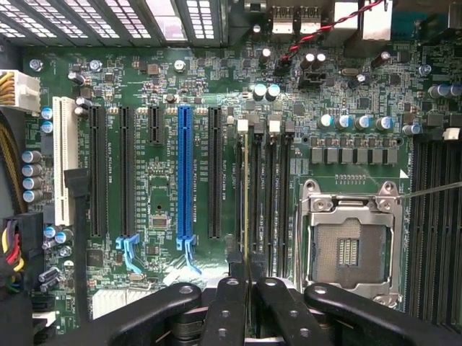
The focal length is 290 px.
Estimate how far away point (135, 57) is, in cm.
19.8
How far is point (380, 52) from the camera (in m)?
0.194
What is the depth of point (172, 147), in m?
0.201
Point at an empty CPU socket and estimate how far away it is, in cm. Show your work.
Location: (348, 248)
Endpoints: (307, 241), (401, 244)
Size in the image = √((401 - 307)² + (244 - 241)²) = 94 px
Actual size ≈ 6.8 cm
Depth = focal length × actual size / size in the image = 290 × 6.8 / 94 = 21.0 cm
